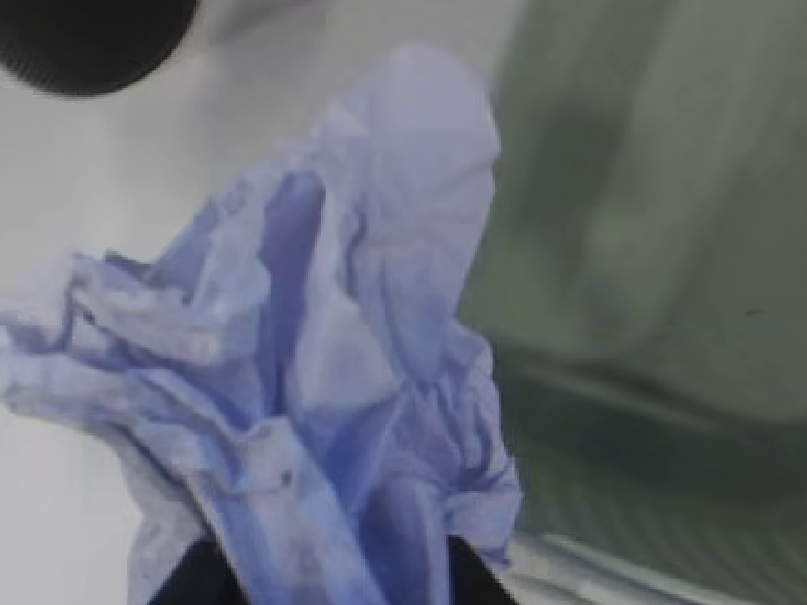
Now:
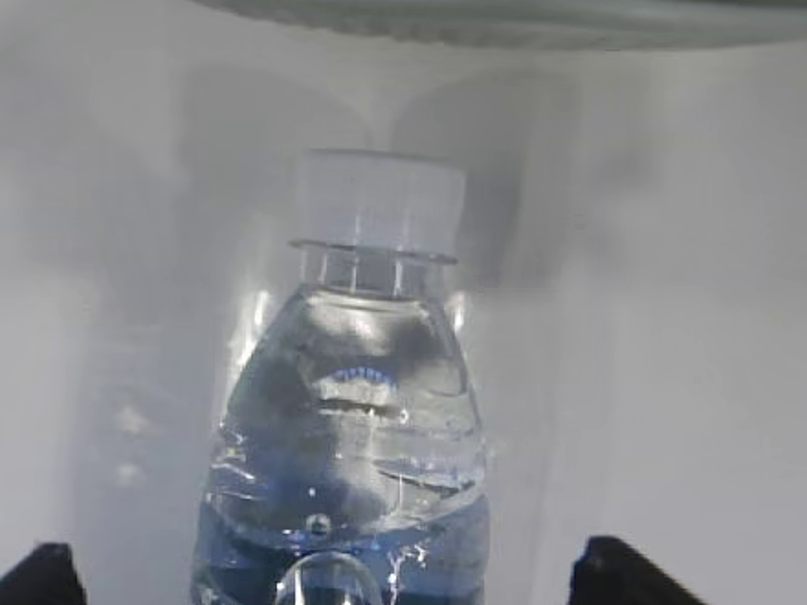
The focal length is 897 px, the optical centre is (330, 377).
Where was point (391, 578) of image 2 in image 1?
out of view
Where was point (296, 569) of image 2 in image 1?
out of view
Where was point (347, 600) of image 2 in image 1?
out of view
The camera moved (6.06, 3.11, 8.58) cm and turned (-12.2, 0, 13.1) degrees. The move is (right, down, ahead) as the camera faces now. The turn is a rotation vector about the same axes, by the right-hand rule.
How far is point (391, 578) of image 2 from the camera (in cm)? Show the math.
Match in image 1: out of view, so can't triangulate
Depth by eye ≈ 16.2 cm
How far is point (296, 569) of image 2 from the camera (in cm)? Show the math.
Match in image 1: out of view, so can't triangulate
Depth by eye ≈ 16.1 cm
